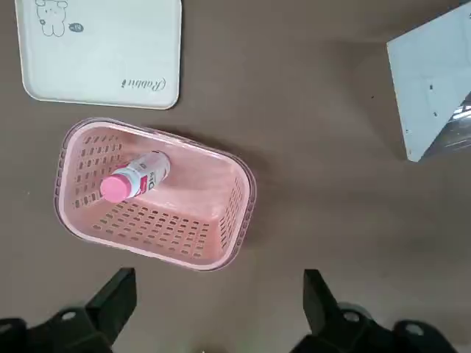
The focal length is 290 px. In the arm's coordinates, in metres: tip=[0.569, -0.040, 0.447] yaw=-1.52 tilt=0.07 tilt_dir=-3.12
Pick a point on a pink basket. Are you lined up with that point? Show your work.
Pink basket: pixel (188, 223)
Going straight down, the gripper lands at: (236, 162)
Offset right in the picture: about -0.098 m
Offset up in the picture: about -0.121 m
Picture right, in the arm's axes = (cos(yaw), sin(yaw)) = (cos(-1.52), sin(-1.52)) = (0.051, -0.999)
Picture up, in the arm's axes = (-sin(yaw), cos(yaw)) = (0.999, 0.051)
Move = offset right * picture right + offset up * picture up = -0.098 * (0.051, -0.999) + (-0.121) * (0.999, 0.051) = (-0.126, 0.092) m
Goal = tip + move = (0.569, -0.040) + (-0.126, 0.092) = (0.443, 0.052) m
Distance to move = sqrt((-0.126)^2 + 0.092^2) = 0.156 m
Lined up (within 0.02 m)? 0.156 >= 0.02, so no
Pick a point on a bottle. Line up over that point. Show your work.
Bottle: pixel (136, 176)
Going straight down, the gripper lands at: (236, 162)
Offset right in the picture: about -0.146 m
Offset up in the picture: about 0.003 m
Picture right, in the arm's axes = (cos(yaw), sin(yaw)) = (cos(-1.52), sin(-1.52)) = (0.051, -0.999)
Picture up, in the arm's axes = (-sin(yaw), cos(yaw)) = (0.999, 0.051)
Move = offset right * picture right + offset up * picture up = -0.146 * (0.051, -0.999) + 0.003 * (0.999, 0.051) = (-0.004, 0.146) m
Goal = tip + move = (0.569, -0.040) + (-0.004, 0.146) = (0.565, 0.106) m
Distance to move = sqrt((-0.004)^2 + 0.146^2) = 0.146 m
Lined up already (within 0.02 m)? 0.146 >= 0.02, so no
